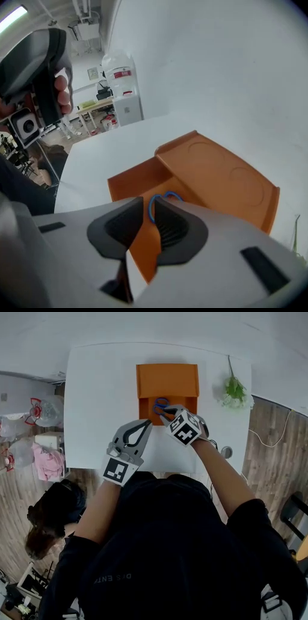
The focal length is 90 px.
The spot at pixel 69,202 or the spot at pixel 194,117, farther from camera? The spot at pixel 194,117 is farther.
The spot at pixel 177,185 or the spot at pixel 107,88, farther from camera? The spot at pixel 107,88 is farther.
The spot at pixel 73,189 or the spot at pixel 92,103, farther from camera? The spot at pixel 92,103 is farther.
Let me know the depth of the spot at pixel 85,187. Maybe 20.3 centimetres.
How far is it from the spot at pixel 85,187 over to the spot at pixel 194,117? Straight line: 49.1 centimetres.
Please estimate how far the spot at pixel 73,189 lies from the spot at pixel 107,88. Best guess: 365.2 centimetres.
